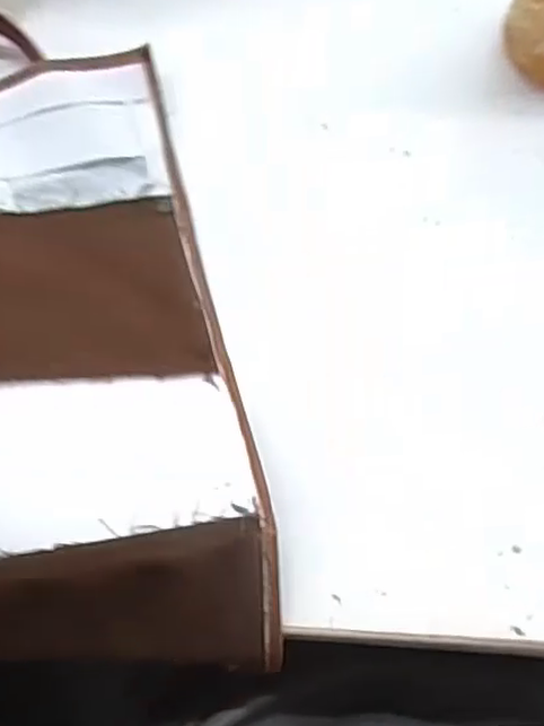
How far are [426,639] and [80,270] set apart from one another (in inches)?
11.55

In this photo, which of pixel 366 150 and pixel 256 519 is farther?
pixel 366 150

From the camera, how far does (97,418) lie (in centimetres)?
39.1

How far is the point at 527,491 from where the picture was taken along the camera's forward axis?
1.356 ft

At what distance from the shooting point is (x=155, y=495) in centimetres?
37.4

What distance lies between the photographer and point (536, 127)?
501 millimetres

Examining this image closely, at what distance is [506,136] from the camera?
50.0 centimetres

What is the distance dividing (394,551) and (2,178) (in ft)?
1.038

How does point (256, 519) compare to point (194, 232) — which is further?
point (194, 232)

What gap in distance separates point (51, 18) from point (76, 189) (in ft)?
0.381

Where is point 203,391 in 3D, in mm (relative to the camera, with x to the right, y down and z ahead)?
(-38, 20, 419)

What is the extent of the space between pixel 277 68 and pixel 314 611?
0.345 metres

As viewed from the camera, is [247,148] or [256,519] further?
[247,148]

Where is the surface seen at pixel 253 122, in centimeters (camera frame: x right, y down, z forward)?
(-1.0, -14.1, 50.7)

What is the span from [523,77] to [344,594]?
345 mm

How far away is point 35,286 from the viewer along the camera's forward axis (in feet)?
1.466

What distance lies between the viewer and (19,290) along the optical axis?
0.442 meters

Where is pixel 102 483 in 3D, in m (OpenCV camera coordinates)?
(-0.085, 0.064, 0.371)

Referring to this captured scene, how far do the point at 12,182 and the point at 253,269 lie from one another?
14.9 cm

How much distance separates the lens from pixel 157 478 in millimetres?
380

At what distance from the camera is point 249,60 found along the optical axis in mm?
524
